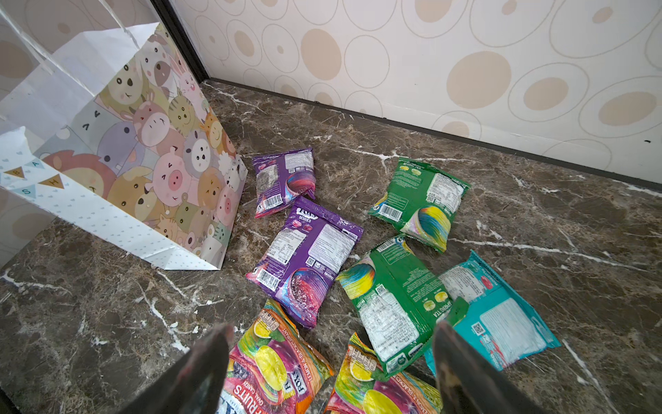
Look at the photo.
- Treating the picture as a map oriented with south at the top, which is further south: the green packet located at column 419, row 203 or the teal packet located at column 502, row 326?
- the green packet
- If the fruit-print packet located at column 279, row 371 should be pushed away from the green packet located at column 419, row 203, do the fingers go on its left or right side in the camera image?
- right
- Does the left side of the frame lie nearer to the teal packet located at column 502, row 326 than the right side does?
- no
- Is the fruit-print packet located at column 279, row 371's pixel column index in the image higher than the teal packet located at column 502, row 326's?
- no
